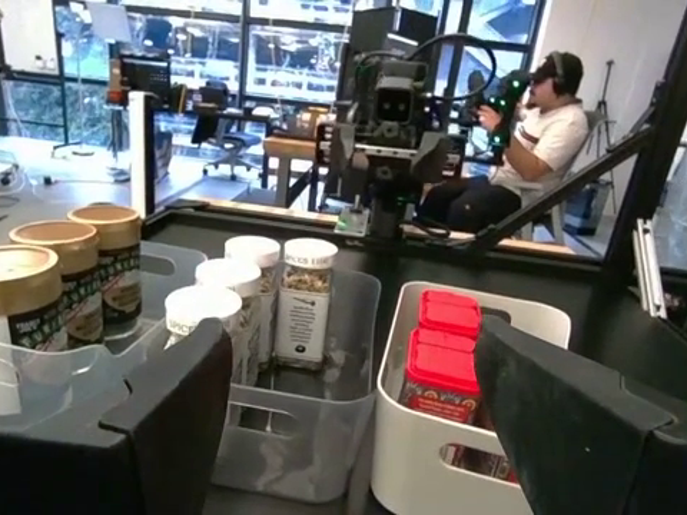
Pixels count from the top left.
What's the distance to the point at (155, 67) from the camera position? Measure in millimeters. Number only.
3105
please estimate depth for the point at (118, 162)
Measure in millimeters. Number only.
3668
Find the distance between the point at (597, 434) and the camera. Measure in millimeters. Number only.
69
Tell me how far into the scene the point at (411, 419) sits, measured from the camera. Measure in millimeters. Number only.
265
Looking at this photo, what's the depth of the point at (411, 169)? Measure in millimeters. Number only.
499
